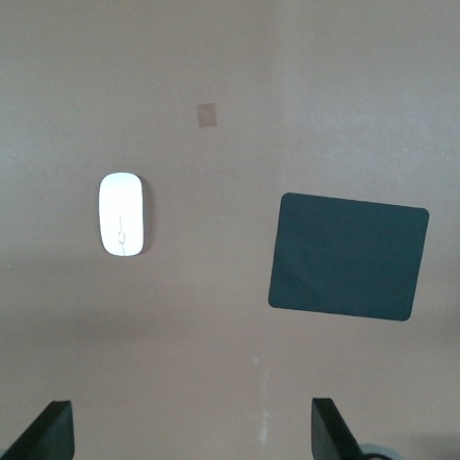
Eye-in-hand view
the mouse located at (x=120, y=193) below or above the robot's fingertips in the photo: above
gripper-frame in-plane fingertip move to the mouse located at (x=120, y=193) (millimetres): left 123 and up 111
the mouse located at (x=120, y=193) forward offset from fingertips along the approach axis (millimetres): 386
